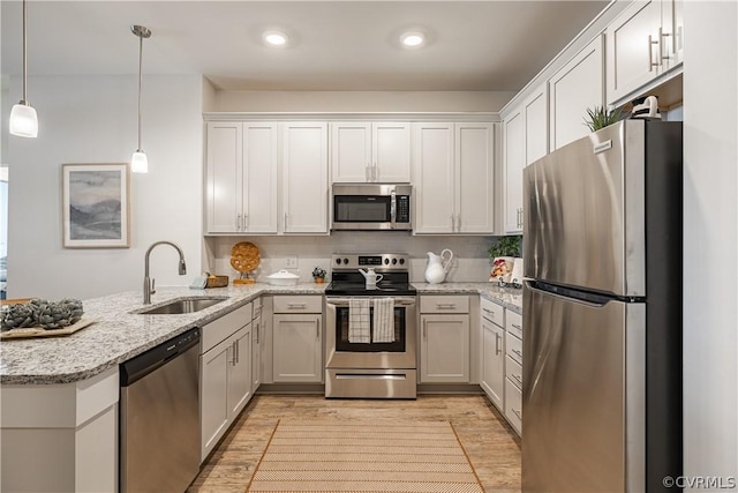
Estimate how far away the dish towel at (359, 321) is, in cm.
320.1
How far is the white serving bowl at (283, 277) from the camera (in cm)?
360.9
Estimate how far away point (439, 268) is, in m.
3.722
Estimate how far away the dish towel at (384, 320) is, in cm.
320.1
